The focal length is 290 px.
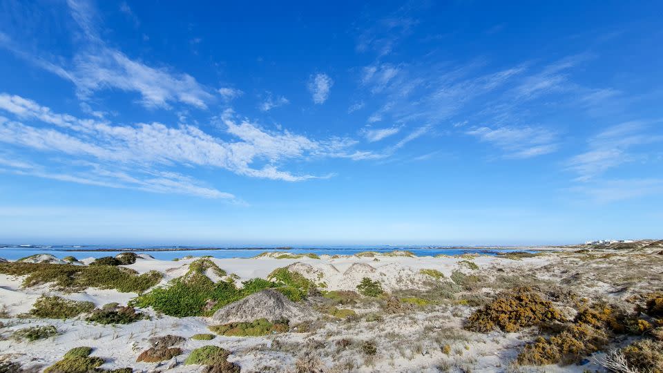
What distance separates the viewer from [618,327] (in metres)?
12.2

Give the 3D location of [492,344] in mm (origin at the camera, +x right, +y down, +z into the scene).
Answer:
(7747, 7614, 13859)

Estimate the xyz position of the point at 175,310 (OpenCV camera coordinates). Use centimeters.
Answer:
(-1137, 905, 2097)

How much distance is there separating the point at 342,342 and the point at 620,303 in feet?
63.6

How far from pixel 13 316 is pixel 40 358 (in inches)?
302

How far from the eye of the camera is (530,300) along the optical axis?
17078mm

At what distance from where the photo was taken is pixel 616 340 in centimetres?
1139

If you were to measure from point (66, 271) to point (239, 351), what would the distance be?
21154mm

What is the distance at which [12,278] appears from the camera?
23.5 meters

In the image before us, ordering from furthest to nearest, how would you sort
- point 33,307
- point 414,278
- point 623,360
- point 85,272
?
1. point 414,278
2. point 85,272
3. point 33,307
4. point 623,360

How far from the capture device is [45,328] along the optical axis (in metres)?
15.2

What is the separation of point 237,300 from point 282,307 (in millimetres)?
4720

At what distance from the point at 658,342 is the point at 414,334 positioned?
31.6 feet

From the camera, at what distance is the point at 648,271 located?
31078 millimetres

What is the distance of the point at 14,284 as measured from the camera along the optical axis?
74.4 ft

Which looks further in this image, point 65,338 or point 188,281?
point 188,281

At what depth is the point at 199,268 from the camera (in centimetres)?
2836

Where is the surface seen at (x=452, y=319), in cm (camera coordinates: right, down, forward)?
(797, 874, 1889)

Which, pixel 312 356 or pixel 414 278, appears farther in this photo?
pixel 414 278

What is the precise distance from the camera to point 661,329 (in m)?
10.4

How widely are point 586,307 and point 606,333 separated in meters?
5.65

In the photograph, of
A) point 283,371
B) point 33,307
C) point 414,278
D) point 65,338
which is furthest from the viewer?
point 414,278

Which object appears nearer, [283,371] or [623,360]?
[623,360]
